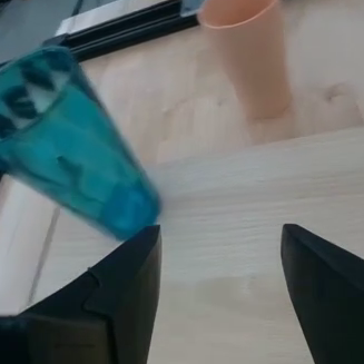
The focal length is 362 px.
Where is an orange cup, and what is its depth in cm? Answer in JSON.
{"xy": [248, 43], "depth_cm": 32.7}
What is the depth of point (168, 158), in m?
0.43
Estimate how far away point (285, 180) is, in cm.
30.5
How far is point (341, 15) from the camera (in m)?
0.47
